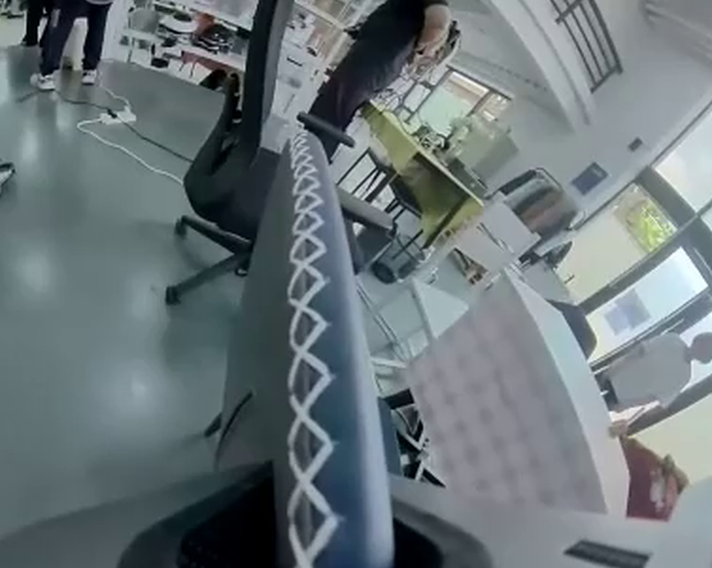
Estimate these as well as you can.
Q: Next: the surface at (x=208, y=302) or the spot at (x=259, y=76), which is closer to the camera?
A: the spot at (x=259, y=76)
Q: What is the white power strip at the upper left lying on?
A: The floor
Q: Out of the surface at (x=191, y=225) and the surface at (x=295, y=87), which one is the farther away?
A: That's the surface at (x=295, y=87).
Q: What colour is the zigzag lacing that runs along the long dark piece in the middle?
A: The zigzag lacing is white.
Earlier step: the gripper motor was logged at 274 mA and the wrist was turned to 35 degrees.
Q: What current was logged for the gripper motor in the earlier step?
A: The gripper motor was logged at 274 mA.
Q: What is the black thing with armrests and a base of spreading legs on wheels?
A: An office chair
